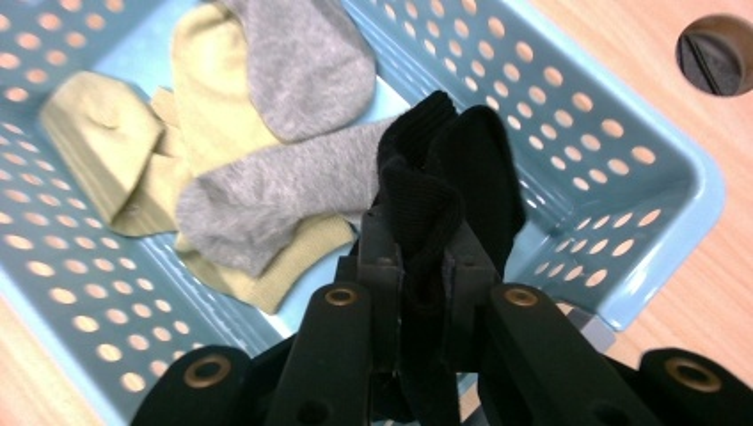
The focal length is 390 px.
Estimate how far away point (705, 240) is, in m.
0.205
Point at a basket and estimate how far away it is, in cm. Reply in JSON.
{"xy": [624, 190], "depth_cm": 16.5}
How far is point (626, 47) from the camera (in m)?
0.221
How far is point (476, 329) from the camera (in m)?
0.079
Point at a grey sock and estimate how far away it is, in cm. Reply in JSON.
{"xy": [311, 64], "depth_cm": 21.9}
